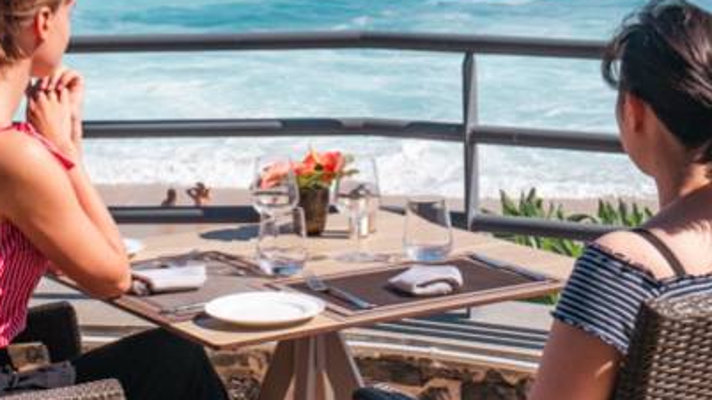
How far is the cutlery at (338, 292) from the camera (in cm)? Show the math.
Edge pixels: (304, 279), (370, 309)
True size ≈ 13.1 cm
Size in pixels = √((370 - 304)² + (309 - 279)²) = 72 px
Focal length ≈ 1530 px
Depth = focal length × true size / size in pixels = 1530 × 13.1 / 72 = 278.4 cm
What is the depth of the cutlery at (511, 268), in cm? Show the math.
Edge pixels: (464, 255), (559, 281)
True size ≈ 18.8 cm
Size in pixels = √((559 - 464)² + (281 - 255)²) = 98 px
Depth = focal length × true size / size in pixels = 1530 × 18.8 / 98 = 293.5 cm
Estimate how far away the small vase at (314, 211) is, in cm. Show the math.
Edge pixels: (314, 185), (314, 237)
True size ≈ 10.7 cm
Size in pixels = 237 - 185 = 52 px
Depth = focal length × true size / size in pixels = 1530 × 10.7 / 52 = 314.8 cm
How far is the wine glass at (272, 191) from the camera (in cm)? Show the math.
Edge pixels: (274, 158), (274, 214)
True size ≈ 10.9 cm
Size in pixels = 214 - 158 = 56 px
Depth = focal length × true size / size in pixels = 1530 × 10.9 / 56 = 297.8 cm
